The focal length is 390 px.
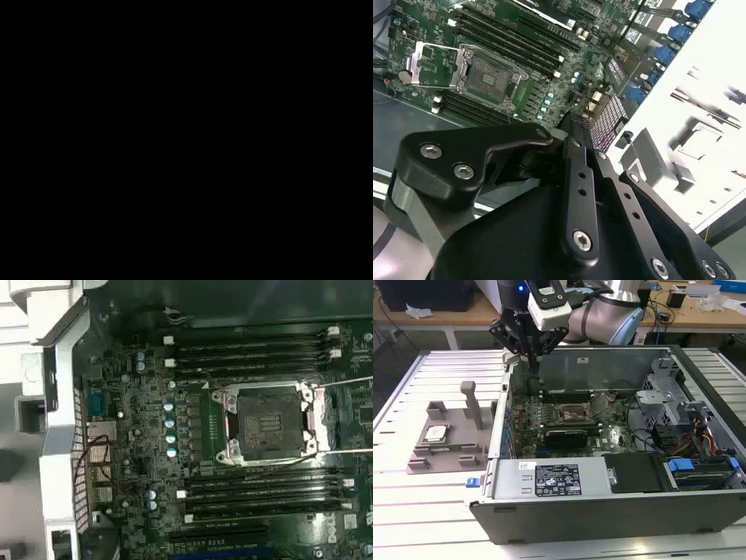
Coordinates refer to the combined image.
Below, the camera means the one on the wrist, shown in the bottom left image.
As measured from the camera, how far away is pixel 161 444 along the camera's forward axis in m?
0.357

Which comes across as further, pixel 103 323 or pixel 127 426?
pixel 127 426

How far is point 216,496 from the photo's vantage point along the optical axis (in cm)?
35.5

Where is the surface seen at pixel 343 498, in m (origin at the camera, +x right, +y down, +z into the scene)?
(0.141, 0.071, 0.356)

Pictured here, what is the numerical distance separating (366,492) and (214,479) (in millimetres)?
142

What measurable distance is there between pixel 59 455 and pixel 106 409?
156 mm

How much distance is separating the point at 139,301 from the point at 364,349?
220 millimetres

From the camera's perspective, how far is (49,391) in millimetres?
220

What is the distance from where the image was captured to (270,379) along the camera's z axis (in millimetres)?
368

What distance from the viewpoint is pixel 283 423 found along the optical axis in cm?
36.3

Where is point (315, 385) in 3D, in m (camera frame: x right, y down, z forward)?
(0.118, -0.031, 0.368)

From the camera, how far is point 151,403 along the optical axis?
1.179 ft

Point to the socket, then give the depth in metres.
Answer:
(263,423), 0.362 metres

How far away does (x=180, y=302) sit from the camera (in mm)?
302

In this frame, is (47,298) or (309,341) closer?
(47,298)

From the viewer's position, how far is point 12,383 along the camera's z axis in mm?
367

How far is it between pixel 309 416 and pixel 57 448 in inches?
9.42

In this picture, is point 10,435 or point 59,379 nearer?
point 59,379
